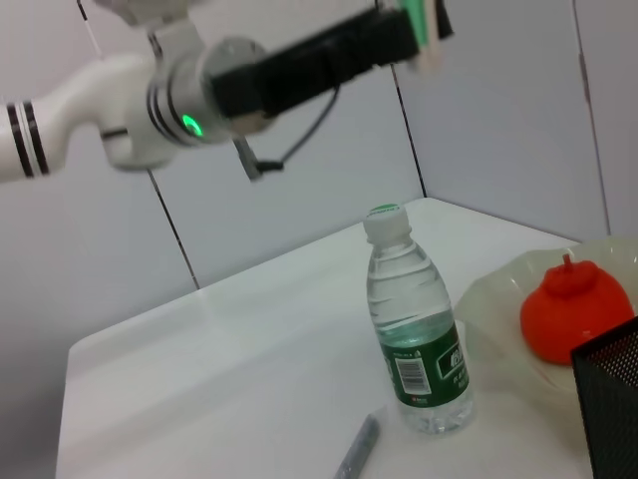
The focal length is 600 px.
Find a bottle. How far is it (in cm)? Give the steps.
Location: (414, 340)
Edge pixels: (379, 207), (448, 431)
Size in pixels = sqrt((448 - 379)^2 + (431 - 207)^2) = 234 px
Physical size: about 17.9 cm
Distance = focal length * physical size / size in pixels = 600 * 17.9 / 234 = 45.9 cm
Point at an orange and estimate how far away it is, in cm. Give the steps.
Location: (577, 310)
Edge pixels: (525, 341), (611, 276)
Size in pixels = sqrt((611 - 525)^2 + (341 - 276)^2) = 108 px
Physical size: about 8.6 cm
Distance = focal length * physical size / size in pixels = 600 * 8.6 / 108 = 47.8 cm
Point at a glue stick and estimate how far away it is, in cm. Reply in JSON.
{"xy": [358, 450], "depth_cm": 45.7}
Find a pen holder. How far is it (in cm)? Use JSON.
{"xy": [610, 400], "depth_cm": 31.2}
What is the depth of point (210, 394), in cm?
62.4
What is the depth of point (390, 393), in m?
0.53
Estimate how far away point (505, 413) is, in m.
0.47
